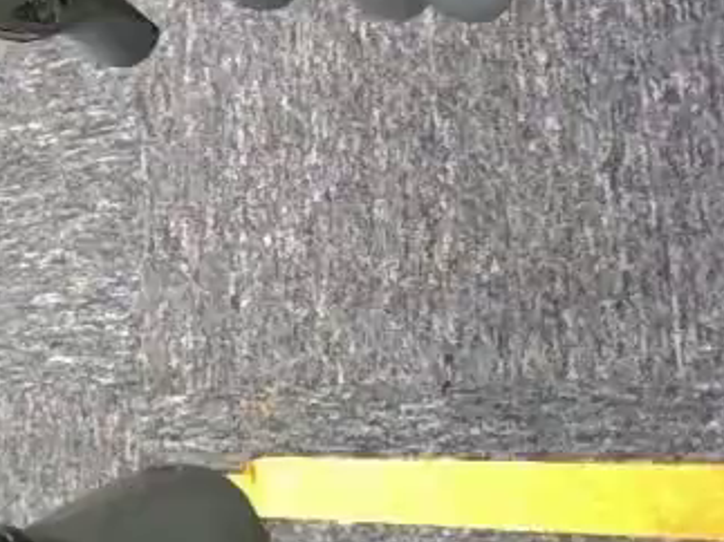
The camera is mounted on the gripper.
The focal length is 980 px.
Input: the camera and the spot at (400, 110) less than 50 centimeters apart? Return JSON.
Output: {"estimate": false}
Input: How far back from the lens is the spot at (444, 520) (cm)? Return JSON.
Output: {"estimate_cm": 62.3}
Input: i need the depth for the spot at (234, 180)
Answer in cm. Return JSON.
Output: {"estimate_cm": 71.4}
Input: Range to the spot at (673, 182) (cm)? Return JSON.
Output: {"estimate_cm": 58.0}
